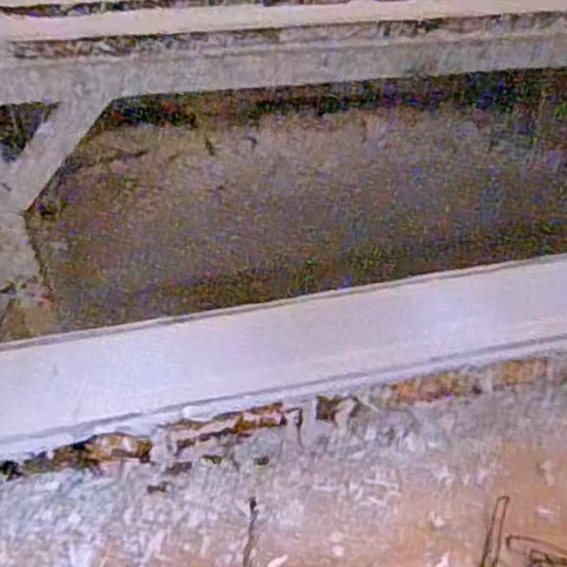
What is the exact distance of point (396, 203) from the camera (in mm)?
2399

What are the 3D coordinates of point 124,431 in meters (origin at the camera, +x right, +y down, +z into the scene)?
(-0.144, 0.131, 0.647)

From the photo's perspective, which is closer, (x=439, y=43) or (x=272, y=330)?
(x=272, y=330)

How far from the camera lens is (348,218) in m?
2.425

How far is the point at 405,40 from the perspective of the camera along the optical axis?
4.774 ft

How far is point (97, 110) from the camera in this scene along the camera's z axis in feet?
4.487

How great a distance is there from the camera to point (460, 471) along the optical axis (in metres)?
0.674

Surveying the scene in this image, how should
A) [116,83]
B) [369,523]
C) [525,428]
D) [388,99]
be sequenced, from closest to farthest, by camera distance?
[369,523] < [525,428] < [116,83] < [388,99]

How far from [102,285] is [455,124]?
1.257 meters

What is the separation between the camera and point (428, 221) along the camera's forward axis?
2.390 metres

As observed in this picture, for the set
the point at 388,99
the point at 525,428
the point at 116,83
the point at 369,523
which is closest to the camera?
the point at 369,523

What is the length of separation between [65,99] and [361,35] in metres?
0.611

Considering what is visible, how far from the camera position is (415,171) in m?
2.358

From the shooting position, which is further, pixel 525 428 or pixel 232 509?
pixel 525 428

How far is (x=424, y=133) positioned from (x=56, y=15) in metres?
1.345

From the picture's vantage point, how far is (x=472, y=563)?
613 mm

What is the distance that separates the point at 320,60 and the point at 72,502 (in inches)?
40.45

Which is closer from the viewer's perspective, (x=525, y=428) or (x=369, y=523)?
(x=369, y=523)

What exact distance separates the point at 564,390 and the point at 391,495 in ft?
0.743

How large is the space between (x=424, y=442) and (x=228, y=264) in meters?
1.810

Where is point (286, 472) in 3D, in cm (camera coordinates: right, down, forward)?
(0.4, 17.4, 67.0)

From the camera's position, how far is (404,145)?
233.5cm

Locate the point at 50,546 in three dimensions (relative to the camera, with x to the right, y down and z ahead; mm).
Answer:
(-197, 221, 619)
